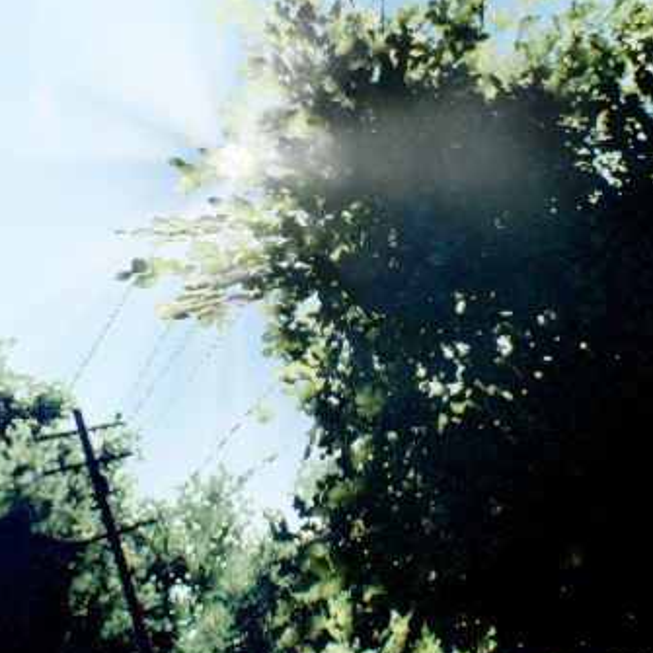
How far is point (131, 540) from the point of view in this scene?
33680 mm

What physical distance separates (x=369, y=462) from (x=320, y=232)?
1787mm

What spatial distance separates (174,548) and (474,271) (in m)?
30.5

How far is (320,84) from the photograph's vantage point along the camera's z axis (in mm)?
4078

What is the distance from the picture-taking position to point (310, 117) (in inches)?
159

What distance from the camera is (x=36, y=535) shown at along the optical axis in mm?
22953

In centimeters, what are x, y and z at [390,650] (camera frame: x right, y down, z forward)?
(40, 190, 421)

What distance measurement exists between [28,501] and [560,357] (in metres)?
22.9

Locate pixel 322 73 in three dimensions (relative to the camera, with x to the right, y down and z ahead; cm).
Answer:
(-2, -180, 416)

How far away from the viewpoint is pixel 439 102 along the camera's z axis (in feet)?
11.6

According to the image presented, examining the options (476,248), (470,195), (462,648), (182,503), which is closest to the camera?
(476,248)

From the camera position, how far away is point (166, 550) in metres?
31.4

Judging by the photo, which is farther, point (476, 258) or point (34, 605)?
point (34, 605)

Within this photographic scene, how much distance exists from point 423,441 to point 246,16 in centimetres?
313

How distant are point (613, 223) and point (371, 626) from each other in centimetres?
201

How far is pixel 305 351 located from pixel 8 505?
874 inches

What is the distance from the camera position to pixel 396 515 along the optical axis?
117 inches

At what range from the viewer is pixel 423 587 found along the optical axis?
4.19m

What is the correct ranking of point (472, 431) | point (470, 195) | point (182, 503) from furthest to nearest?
point (182, 503) > point (470, 195) > point (472, 431)

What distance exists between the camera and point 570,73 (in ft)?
13.0

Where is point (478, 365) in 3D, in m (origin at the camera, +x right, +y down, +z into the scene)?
(0.78, 0.17, 3.25)

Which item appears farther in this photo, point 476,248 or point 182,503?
point 182,503

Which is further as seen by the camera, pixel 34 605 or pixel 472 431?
pixel 34 605
